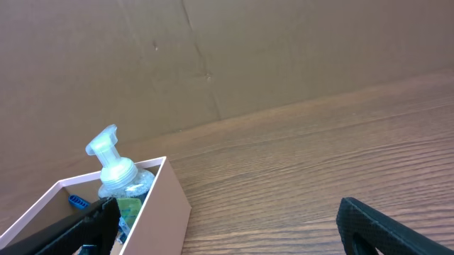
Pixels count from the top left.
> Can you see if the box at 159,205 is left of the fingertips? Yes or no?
Yes
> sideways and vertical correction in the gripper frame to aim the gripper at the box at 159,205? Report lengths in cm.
Move the gripper 7.9 cm left and 13.1 cm down.
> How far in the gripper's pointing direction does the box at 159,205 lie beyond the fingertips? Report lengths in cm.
The box at 159,205: 14.0 cm.
